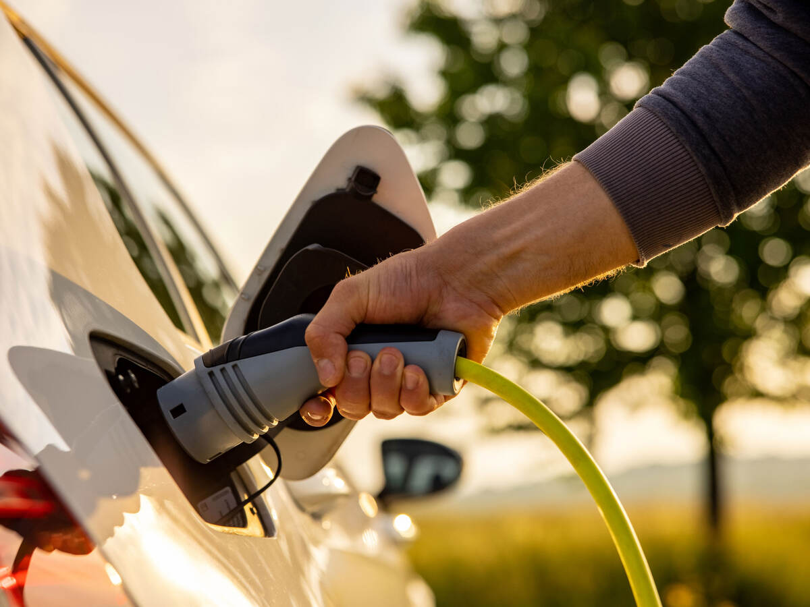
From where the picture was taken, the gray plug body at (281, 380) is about 78.4 cm away.
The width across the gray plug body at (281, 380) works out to 5.4 cm.
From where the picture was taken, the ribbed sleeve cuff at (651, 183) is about 91.4 cm away.
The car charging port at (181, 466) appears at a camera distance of 76.4 cm.
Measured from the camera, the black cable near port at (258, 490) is 81.9 cm away.
